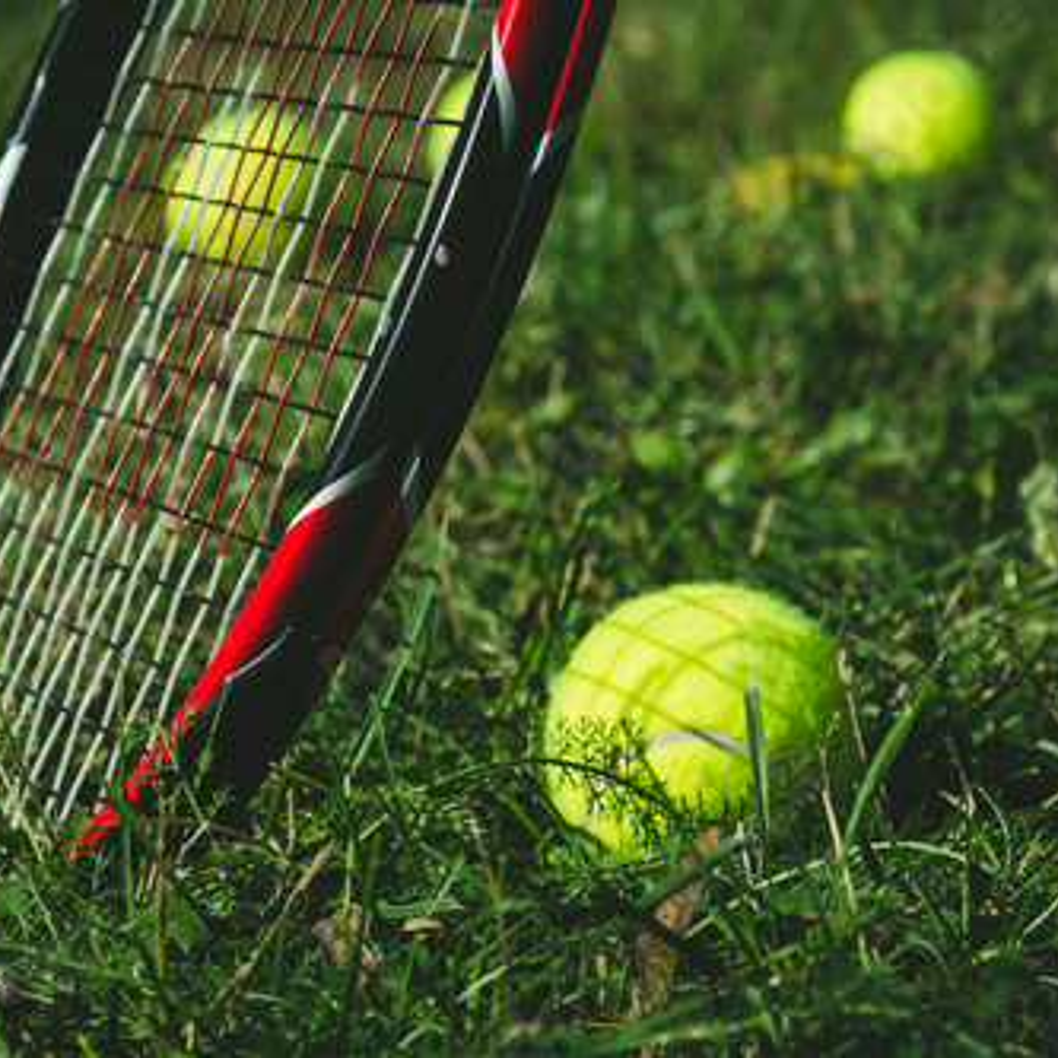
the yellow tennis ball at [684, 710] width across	58 millimetres.
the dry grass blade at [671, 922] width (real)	8 millimetres.
